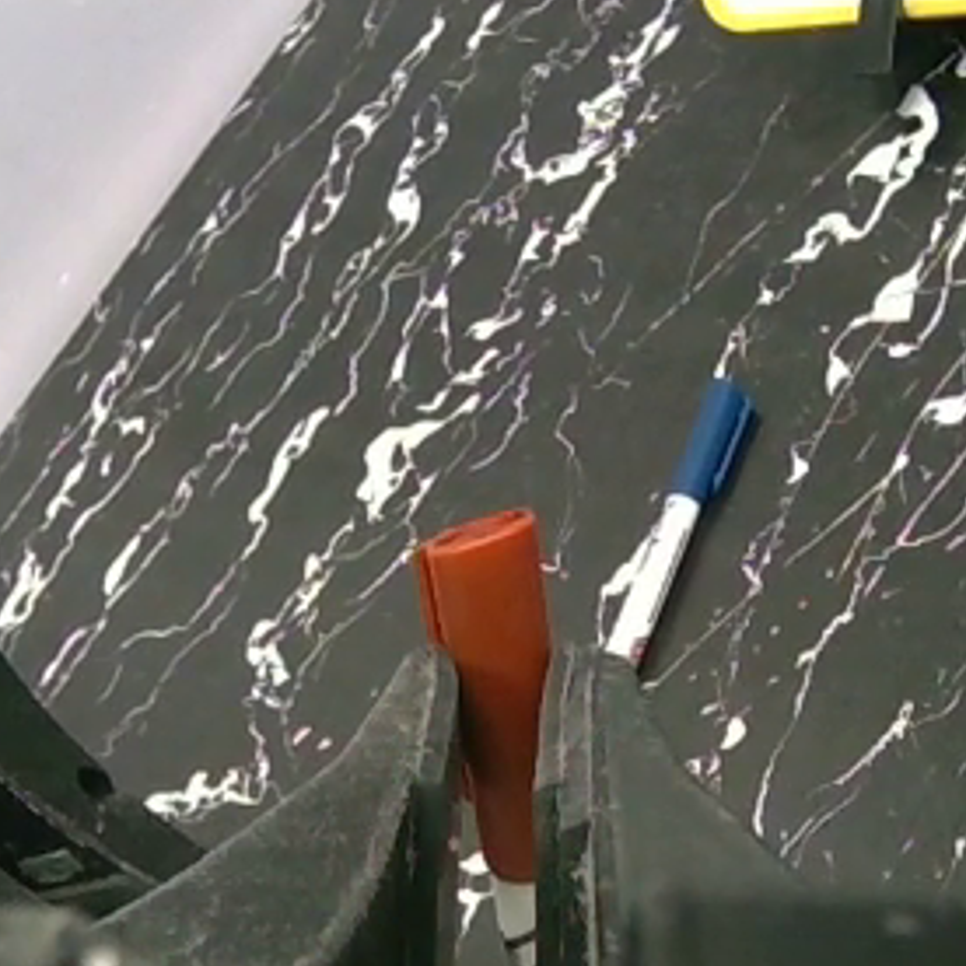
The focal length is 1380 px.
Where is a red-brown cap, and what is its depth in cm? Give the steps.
Location: (484, 596)
Opposite edges: (474, 522), (518, 880)
Size in pixels = sqrt((518 - 474)**2 + (880 - 522)**2) = 361 px
Physical size ~ 3.9 cm
Distance = focal length * physical size / size in pixels = 1380 * 3.9 / 361 = 14.9 cm
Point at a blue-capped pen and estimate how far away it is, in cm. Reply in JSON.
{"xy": [722, 421], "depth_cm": 41.2}
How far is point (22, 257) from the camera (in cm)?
67.3
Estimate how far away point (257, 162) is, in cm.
66.5
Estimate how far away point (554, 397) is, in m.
0.469
